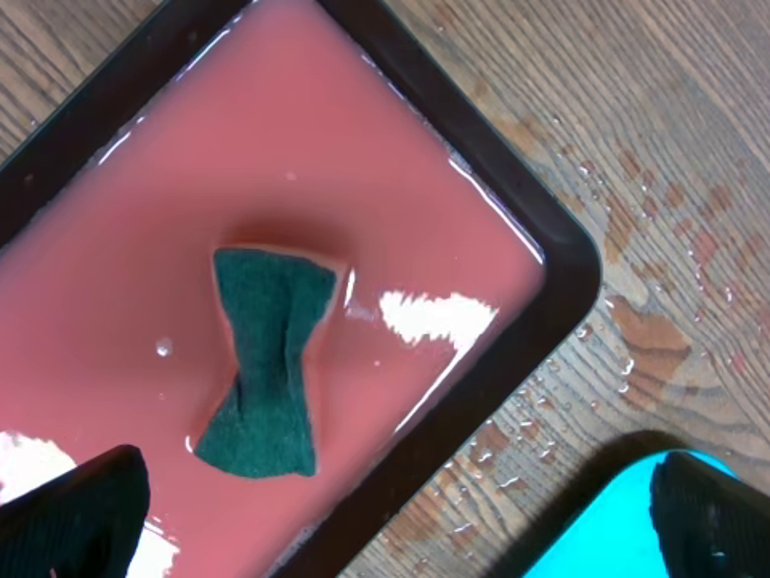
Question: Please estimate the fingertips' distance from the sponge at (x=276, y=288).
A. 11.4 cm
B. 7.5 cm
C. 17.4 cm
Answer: A.

